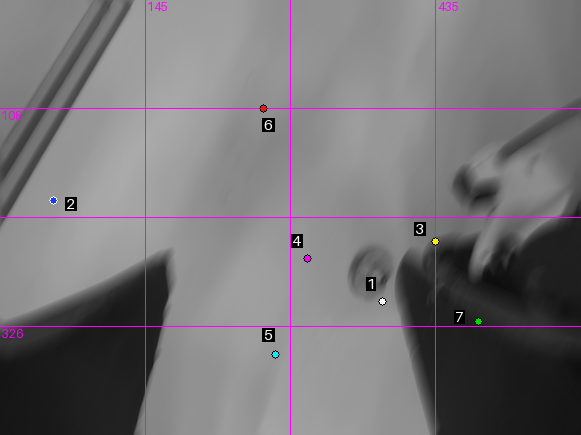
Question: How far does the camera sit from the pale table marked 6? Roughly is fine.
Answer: Roughly 404 mm.

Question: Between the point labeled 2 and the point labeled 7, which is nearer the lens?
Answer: The point labeled 7.

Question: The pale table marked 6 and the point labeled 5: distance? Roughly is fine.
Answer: Roughly 242 mm.

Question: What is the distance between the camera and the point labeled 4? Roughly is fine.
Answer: Roughly 379 mm.

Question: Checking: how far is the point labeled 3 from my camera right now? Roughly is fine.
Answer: Roughly 403 mm.

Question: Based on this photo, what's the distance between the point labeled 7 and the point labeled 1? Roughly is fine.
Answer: Roughly 303 mm.

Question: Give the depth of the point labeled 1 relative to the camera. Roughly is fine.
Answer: Roughly 381 mm.

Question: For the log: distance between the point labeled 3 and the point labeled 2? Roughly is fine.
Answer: Roughly 373 mm.

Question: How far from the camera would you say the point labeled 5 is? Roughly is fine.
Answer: Roughly 356 mm.

